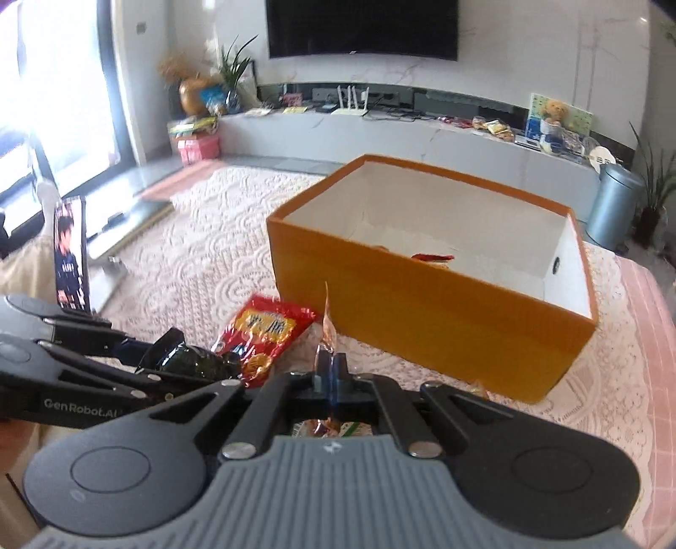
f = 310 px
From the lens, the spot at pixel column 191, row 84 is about 6.0 ft away.
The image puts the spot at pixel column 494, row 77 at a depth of 4.2 ft.
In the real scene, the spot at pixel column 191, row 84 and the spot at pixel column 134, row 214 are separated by 6.5 ft, point to point.
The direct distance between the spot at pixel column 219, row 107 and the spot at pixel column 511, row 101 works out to 6.3 ft.
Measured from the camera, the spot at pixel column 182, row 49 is 6.2 ft away.
